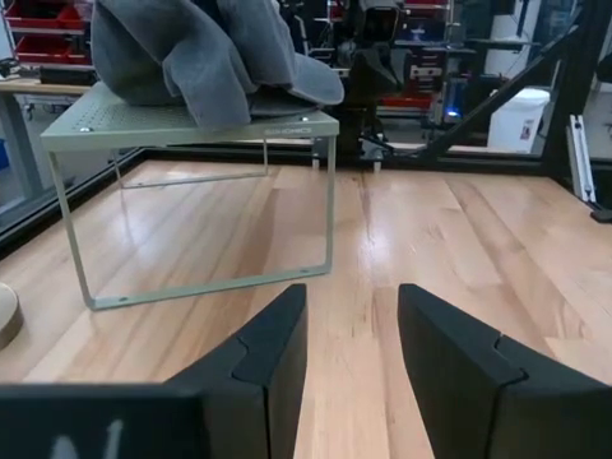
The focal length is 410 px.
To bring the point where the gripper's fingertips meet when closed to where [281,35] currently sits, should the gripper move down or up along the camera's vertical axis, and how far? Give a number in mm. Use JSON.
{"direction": "up", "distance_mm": 170}

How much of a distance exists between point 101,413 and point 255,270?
1.227 feet

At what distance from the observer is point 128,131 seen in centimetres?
31.0

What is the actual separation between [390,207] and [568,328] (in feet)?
0.922

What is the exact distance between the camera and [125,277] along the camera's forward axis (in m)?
0.394

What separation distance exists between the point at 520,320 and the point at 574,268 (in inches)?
5.47

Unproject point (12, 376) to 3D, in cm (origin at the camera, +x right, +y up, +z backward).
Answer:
(-20.1, -10.1, -28.5)

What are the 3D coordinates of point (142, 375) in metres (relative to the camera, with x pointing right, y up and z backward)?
(-0.113, -0.101, -0.287)

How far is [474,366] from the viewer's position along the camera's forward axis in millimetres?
64

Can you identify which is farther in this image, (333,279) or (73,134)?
(333,279)

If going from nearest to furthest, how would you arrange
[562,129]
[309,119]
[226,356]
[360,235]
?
[226,356], [309,119], [360,235], [562,129]

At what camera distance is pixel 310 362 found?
300mm

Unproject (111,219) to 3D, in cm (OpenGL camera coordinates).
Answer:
(-23.4, 1.2, -50.4)

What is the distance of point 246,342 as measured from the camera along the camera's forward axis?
0.239ft

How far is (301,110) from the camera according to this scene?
14.60 inches

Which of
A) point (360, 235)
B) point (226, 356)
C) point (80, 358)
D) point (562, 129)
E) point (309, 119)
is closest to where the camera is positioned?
point (226, 356)

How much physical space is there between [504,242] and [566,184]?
318 millimetres

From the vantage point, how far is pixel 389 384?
28.2 cm

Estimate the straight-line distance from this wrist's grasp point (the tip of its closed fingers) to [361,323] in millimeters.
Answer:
240

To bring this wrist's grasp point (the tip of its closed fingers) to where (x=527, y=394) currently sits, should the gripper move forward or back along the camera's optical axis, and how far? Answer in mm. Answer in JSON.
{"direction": "back", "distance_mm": 56}

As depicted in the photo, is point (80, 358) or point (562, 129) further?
point (562, 129)

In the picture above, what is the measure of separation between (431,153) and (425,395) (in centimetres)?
68.5

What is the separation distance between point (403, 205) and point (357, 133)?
0.189 meters

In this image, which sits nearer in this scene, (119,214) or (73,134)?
(73,134)

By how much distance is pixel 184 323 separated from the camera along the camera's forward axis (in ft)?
1.105

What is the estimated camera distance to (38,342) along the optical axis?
315mm

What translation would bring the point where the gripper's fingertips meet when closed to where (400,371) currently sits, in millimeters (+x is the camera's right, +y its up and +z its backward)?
(55, -82, -184)
